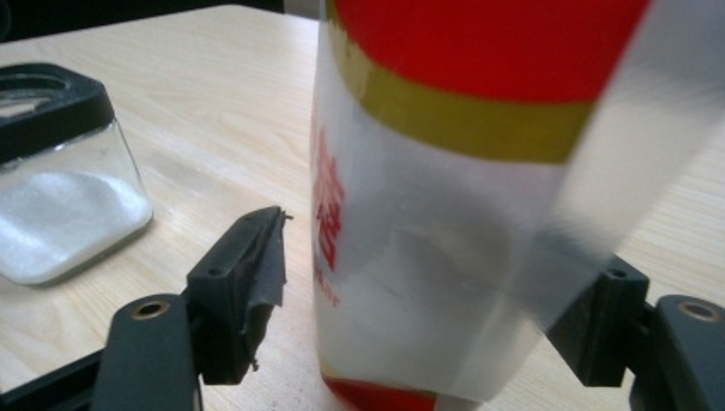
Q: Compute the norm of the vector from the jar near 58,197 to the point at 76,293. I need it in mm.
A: My estimate is 49 mm.
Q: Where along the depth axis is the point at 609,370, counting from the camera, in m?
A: It's 0.072 m away.
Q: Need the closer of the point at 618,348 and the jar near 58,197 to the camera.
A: The point at 618,348, by the look of it.
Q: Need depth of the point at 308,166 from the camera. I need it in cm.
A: 27.4 cm from the camera.
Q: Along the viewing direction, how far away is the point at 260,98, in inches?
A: Depth: 14.4 in.
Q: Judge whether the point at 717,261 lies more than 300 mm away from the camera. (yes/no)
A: No.
